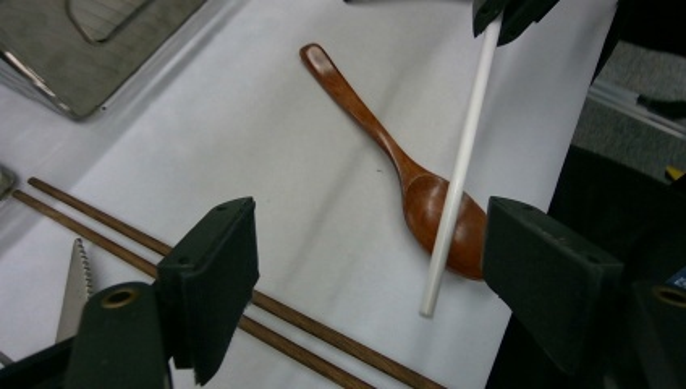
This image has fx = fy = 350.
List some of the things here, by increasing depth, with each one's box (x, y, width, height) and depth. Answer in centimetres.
- serrated metal knife: [57, 238, 35, 104]; 16.4 cm
- brown wooden chopstick: [29, 178, 414, 209]; 17.4 cm
- gray metal tray: [0, 0, 205, 118]; 18.0 cm
- brown wooden spoon: [299, 44, 186, 235]; 19.0 cm

